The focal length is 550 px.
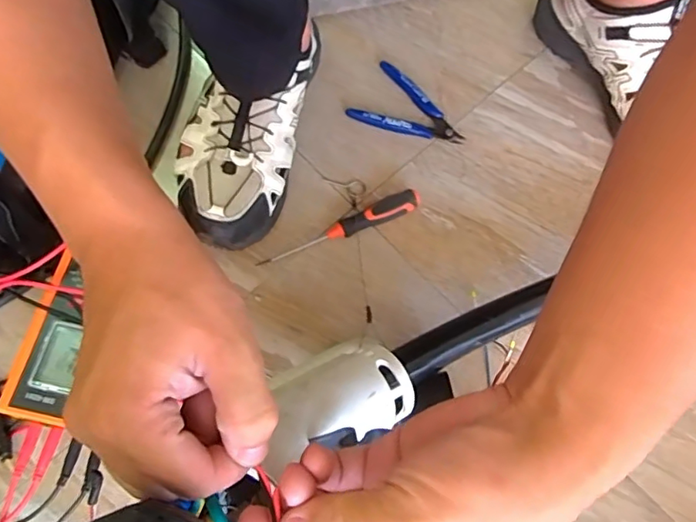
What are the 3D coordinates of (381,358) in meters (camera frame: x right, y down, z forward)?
(0.023, 0.067, 0.375)

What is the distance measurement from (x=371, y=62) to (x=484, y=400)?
1.553 feet

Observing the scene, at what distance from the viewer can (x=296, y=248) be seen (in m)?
0.532

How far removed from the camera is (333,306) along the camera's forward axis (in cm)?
50.6

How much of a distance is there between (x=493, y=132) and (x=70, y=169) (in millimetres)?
463

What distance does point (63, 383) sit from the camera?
1.391 ft

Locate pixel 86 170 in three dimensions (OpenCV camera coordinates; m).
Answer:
(-0.108, -0.037, 0.225)

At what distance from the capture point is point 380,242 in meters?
0.537

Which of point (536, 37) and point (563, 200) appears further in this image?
point (536, 37)

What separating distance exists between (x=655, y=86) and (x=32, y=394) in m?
0.449

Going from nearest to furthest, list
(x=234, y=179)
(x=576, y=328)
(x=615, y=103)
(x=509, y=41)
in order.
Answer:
(x=576, y=328)
(x=234, y=179)
(x=615, y=103)
(x=509, y=41)

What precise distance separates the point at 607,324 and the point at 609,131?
0.458 meters

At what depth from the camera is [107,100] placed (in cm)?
25.0

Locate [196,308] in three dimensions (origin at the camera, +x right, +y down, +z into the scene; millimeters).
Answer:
(-60, 19, 216)

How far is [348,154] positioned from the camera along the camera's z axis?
573 mm

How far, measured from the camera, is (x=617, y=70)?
54.8 centimetres

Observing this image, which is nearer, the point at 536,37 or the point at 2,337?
the point at 2,337

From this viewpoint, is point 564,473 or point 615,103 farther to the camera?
point 615,103

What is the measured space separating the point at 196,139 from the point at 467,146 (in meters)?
0.278

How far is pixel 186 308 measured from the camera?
214 mm

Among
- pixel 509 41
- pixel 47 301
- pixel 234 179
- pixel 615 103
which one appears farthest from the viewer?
pixel 509 41

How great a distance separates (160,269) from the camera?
0.716ft

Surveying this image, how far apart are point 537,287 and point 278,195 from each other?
0.247 meters
